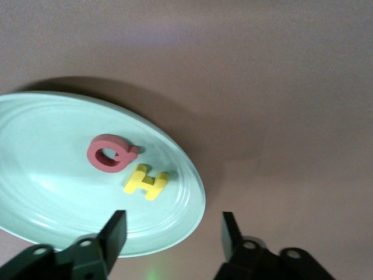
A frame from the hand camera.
How big a vertical shift, in the end effector's frame, aims the gripper at the pale mint green round plate near (35,176)? No need to be exact.
Answer: 3 cm up
What distance along the pointing axis separates the jaws from the pale mint green round plate near (35,176)? No need to be exact.
Answer: roughly 4 cm
Relative to the gripper, how far over to the left or right is the pale mint green round plate near (35,176)? No need to be exact.
Answer: 13 cm to the left
